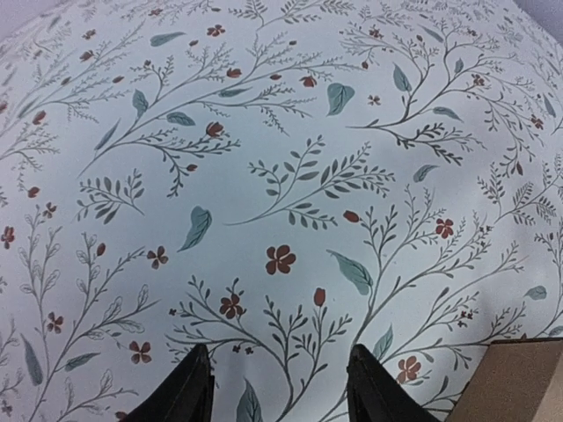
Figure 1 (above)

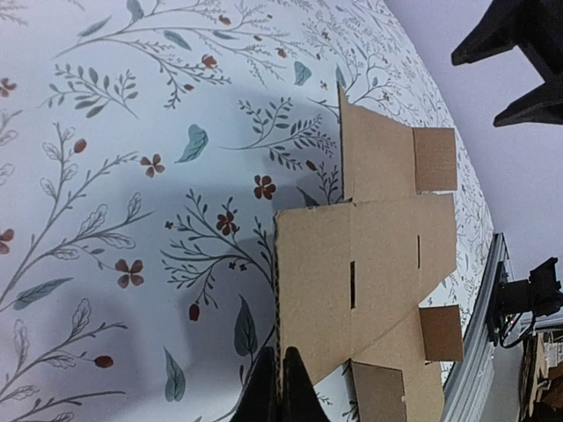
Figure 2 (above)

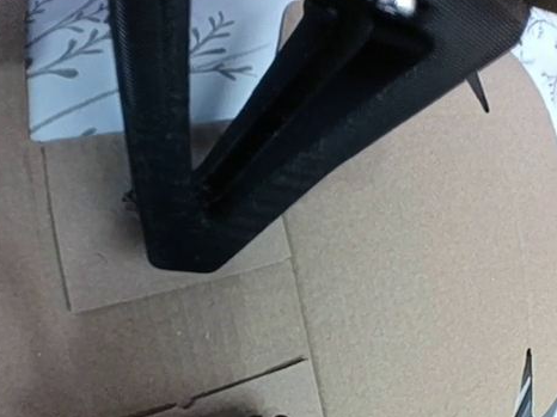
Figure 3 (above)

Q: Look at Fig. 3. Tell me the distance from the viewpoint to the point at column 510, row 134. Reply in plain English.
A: 6.8 inches from the camera.
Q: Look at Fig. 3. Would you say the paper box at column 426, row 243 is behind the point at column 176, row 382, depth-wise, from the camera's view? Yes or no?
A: yes
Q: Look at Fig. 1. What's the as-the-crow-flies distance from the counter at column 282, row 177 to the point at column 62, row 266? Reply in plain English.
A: It's about 5.9 inches.
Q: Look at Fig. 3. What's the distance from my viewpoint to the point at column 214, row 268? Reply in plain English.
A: The camera is 3.4 inches from the point at column 214, row 268.
